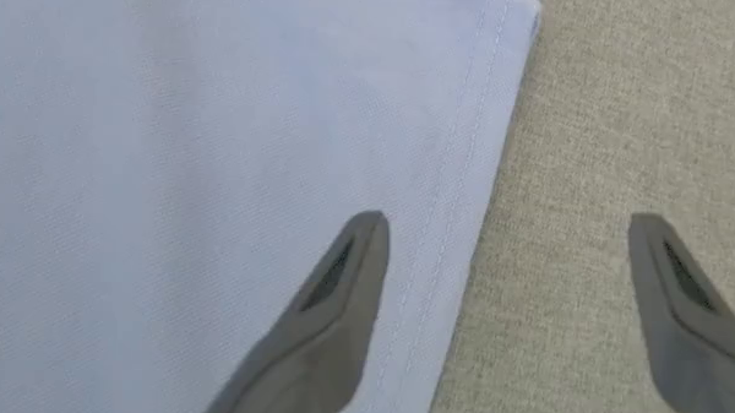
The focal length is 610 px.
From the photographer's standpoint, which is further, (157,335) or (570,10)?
(570,10)

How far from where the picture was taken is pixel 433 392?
0.557 feet

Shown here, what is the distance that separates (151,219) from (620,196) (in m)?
0.14

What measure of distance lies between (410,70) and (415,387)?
0.09 meters

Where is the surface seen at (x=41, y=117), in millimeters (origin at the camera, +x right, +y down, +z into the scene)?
(-83, -24, 177)

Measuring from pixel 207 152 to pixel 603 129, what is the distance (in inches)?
4.77

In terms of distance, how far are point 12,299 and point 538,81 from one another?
15.4cm

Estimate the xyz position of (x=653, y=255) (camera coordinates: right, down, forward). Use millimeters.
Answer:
(44, 8, 88)

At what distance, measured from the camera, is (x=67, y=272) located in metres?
0.17

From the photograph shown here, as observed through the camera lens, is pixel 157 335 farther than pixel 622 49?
No

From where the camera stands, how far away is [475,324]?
17.4 cm

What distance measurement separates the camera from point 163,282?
0.561 ft

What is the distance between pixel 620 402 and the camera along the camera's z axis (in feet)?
0.57

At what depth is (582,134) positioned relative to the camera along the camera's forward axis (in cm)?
18.9

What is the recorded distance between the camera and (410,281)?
174 mm

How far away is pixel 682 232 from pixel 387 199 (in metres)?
0.10

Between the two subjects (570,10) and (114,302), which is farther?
(570,10)

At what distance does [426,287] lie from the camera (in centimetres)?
17.4

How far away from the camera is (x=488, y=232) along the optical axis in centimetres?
17.9

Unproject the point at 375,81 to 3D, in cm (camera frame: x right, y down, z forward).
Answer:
(0.2, -3.8, 18.5)

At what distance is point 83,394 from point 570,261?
0.13 meters
